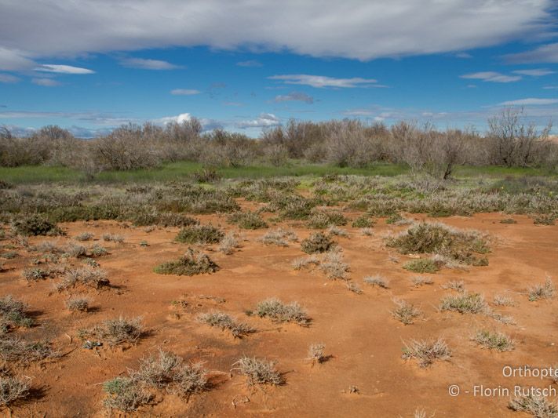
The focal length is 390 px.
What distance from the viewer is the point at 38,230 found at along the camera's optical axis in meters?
9.79

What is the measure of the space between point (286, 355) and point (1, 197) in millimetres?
14344

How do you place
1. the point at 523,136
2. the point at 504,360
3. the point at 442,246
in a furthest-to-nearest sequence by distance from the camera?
the point at 523,136 > the point at 442,246 > the point at 504,360

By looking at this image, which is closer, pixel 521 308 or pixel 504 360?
pixel 504 360

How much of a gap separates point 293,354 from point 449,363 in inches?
66.4

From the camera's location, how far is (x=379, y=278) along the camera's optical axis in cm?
659

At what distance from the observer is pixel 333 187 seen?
64.2 ft

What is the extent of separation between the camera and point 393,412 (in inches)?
133

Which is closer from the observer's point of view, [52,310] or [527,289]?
[52,310]

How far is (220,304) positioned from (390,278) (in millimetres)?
3219

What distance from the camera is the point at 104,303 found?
5580 mm

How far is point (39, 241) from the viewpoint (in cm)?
914

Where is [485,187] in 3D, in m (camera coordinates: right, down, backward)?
(9.82, -1.01, -18.23)

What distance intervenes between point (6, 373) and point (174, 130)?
4572cm

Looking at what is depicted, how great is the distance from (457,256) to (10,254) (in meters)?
9.03

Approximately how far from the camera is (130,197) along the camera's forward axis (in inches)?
604

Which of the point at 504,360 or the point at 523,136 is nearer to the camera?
the point at 504,360

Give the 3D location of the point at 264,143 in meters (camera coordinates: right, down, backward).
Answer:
(-1.67, -7.46, -43.99)

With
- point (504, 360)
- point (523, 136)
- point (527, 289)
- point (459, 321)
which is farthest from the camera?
point (523, 136)

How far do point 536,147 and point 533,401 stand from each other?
95.2 feet

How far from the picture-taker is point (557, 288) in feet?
20.8

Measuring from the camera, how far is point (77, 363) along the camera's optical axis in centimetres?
400

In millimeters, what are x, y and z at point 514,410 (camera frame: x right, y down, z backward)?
(2074, 1776, -3370)
